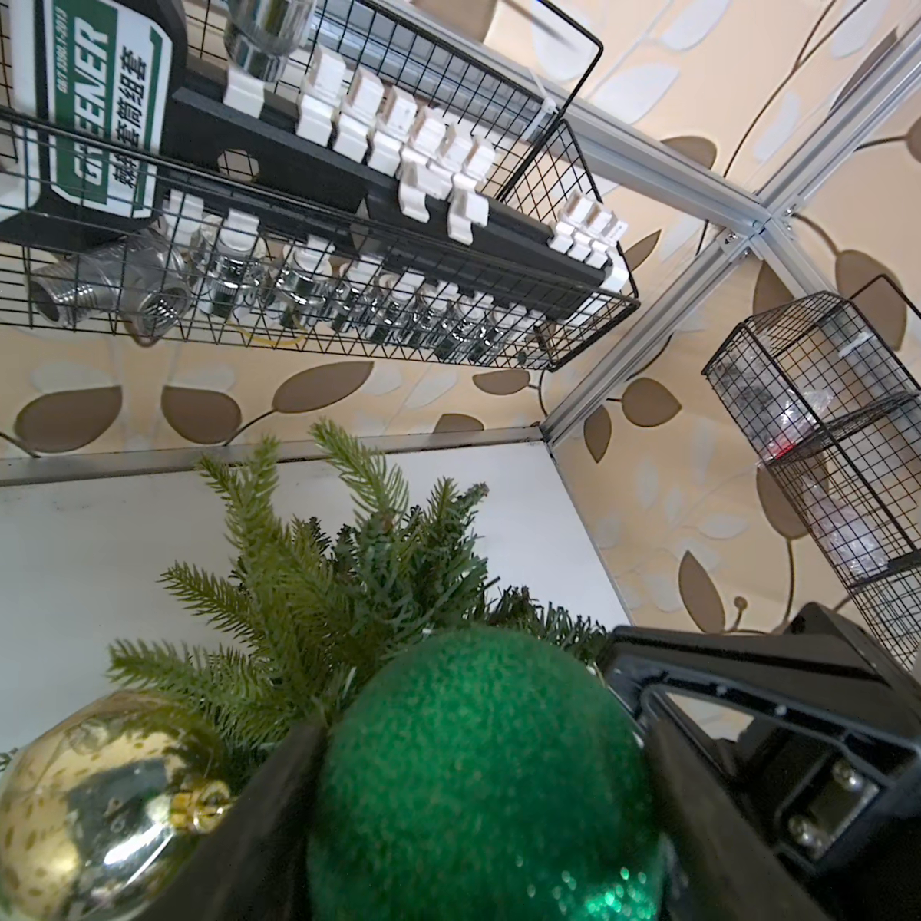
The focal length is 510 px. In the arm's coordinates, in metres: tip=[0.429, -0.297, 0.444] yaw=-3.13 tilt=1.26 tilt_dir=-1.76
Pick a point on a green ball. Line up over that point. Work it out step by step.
Green ball: pixel (483, 780)
Spot straight below the gripper: (484, 750)
Error right in the image ≈ -0.014 m
Error up in the image ≈ -0.010 m
Image right, in the arm's axes = (cos(yaw), sin(yaw)) = (cos(-3.13), sin(-3.13)) = (-1.000, -0.012)
Image up, in the arm's axes = (-sin(yaw), cos(yaw)) = (0.012, -1.000)
Move = error right × image right + error up × image up = -0.014 × (-1.000, -0.012) + (-0.010) × (0.012, -1.000) = (0.014, 0.010) m
Target = tip + move = (0.429, -0.297) + (0.014, 0.010) = (0.443, -0.287) m
Distance to move = √(0.014² + 0.010²) = 0.017 m
Lined up before the move (within 0.02 m)? 0.017 < 0.02, so yes
